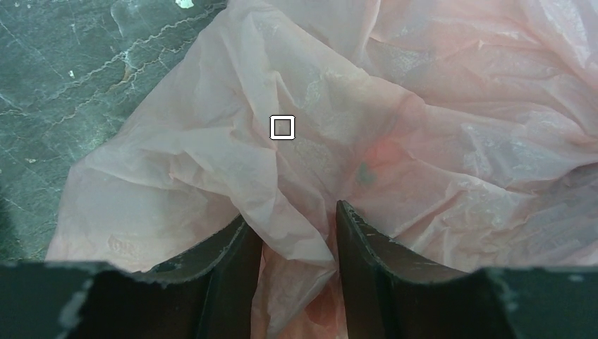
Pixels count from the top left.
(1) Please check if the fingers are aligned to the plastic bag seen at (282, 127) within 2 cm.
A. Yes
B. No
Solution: B
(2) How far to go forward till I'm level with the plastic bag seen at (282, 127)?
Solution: 1.5 cm
